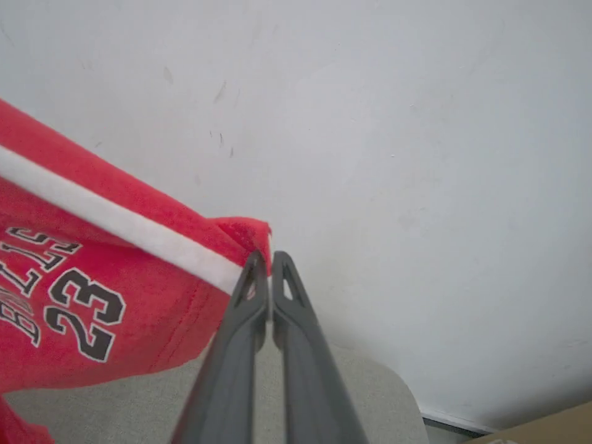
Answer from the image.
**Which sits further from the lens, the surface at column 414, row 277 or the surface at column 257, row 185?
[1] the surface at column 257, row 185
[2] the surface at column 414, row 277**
[2] the surface at column 414, row 277

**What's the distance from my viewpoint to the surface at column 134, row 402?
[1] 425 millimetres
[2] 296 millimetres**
[2] 296 millimetres

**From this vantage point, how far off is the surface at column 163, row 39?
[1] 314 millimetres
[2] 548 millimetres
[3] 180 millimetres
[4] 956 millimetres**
[1] 314 millimetres

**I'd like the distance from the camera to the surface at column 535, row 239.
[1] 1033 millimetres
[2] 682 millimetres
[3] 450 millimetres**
[3] 450 millimetres

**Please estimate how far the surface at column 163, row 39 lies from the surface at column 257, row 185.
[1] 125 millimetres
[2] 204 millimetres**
[2] 204 millimetres

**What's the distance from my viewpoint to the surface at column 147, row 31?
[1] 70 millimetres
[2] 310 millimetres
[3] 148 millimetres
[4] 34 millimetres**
[2] 310 millimetres

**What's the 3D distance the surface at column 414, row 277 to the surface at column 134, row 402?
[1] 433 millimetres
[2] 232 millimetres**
[1] 433 millimetres

